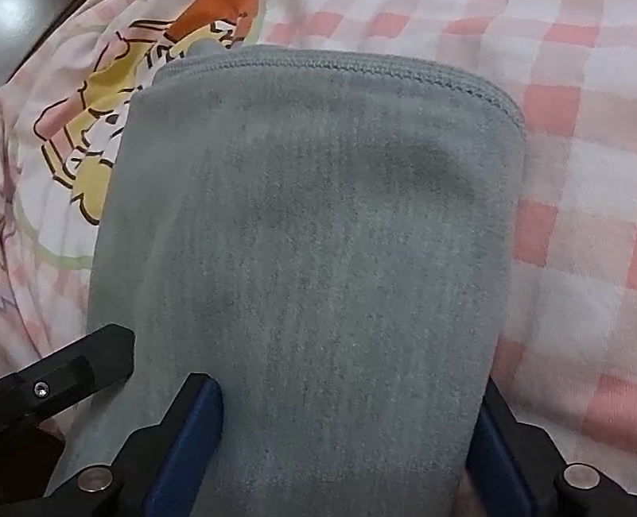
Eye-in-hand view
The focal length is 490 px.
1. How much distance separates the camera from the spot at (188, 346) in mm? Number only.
129
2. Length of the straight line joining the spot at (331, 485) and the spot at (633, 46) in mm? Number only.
139
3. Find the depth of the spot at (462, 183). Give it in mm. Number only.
103
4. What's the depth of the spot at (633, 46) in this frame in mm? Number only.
107
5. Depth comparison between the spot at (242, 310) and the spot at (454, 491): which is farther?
spot at (242, 310)
